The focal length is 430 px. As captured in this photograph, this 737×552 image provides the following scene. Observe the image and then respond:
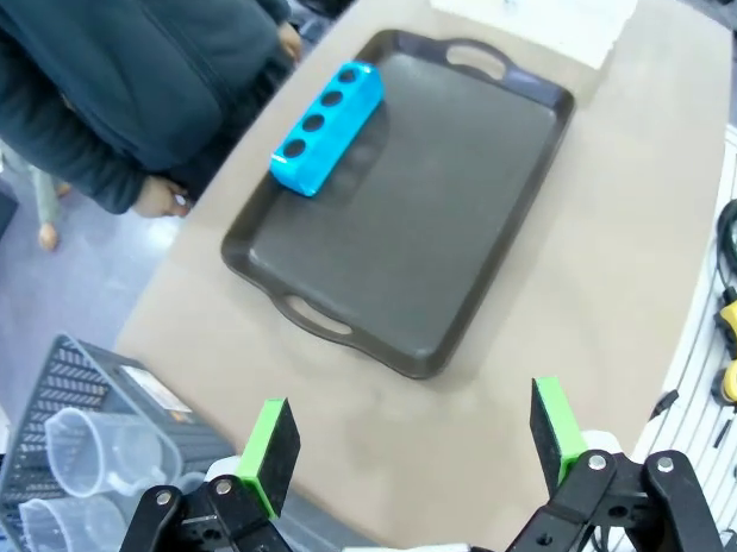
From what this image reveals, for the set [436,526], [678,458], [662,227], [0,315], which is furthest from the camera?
[0,315]

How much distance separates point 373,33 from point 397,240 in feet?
1.110

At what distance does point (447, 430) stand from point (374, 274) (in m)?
0.180

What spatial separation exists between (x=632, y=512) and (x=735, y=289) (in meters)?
0.627

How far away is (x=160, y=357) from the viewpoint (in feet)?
1.607

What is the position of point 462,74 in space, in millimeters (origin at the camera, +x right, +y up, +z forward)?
(123, 266, 520)

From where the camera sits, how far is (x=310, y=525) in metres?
0.341

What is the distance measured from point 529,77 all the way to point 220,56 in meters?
0.438

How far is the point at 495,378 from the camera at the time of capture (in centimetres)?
41.2

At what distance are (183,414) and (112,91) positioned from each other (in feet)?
1.440

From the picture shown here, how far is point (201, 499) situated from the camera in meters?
0.090

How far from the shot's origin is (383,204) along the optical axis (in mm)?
483

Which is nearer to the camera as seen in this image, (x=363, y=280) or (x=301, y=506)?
(x=301, y=506)

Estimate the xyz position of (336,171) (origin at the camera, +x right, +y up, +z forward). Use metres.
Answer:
(-0.038, 0.125, 0.506)

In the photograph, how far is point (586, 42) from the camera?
0.460m

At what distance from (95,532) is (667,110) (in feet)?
2.958

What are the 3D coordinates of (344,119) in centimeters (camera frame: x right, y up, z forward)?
(-2.8, 18.2, 48.2)

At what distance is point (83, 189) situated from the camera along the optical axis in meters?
0.601

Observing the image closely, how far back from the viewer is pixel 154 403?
15.34 inches

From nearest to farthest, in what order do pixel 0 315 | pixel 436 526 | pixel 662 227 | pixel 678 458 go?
1. pixel 678 458
2. pixel 436 526
3. pixel 662 227
4. pixel 0 315

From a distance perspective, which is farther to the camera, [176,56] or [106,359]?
[176,56]

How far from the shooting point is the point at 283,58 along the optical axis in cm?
70.8

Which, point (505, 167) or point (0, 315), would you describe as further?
point (0, 315)
